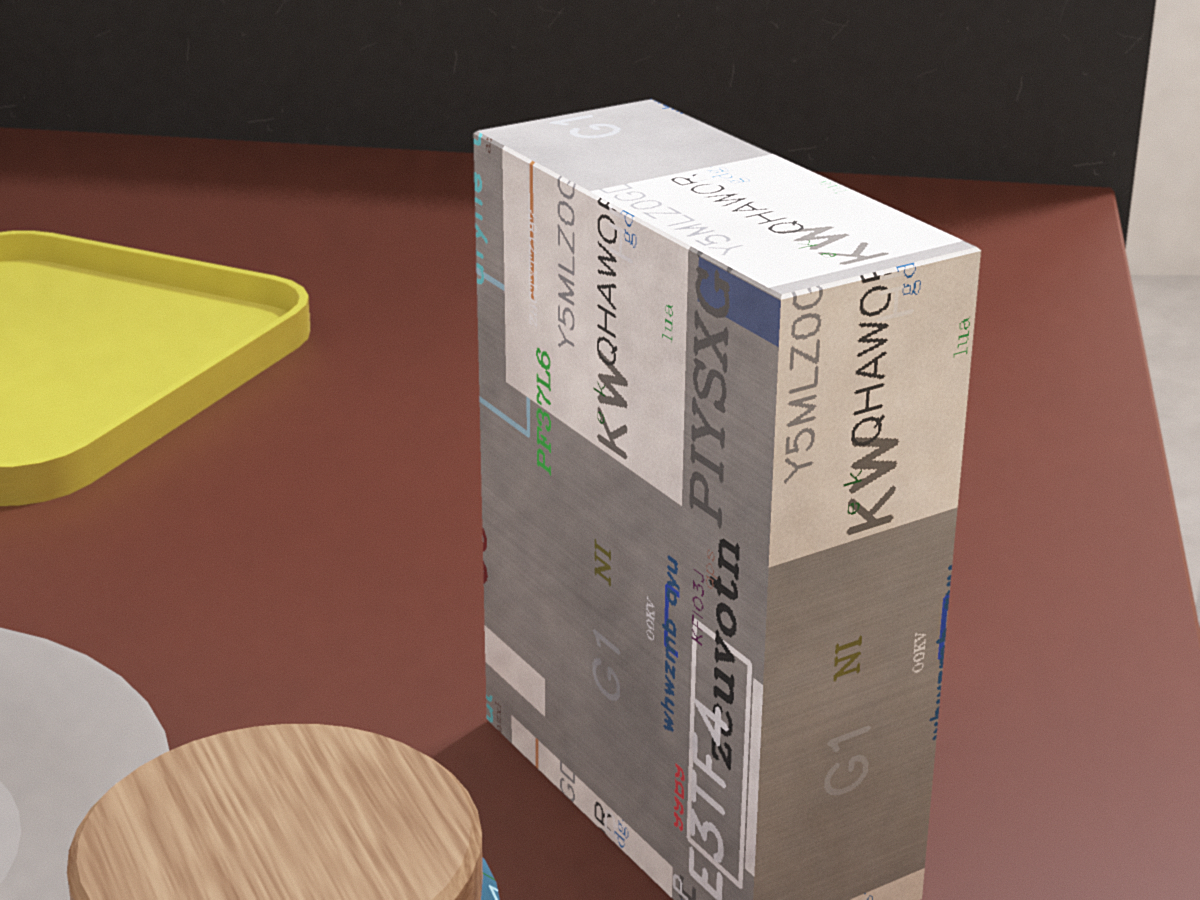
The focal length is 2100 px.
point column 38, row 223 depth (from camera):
109.2 centimetres
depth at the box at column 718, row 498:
52.4 centimetres
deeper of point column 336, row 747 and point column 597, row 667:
Point column 597, row 667
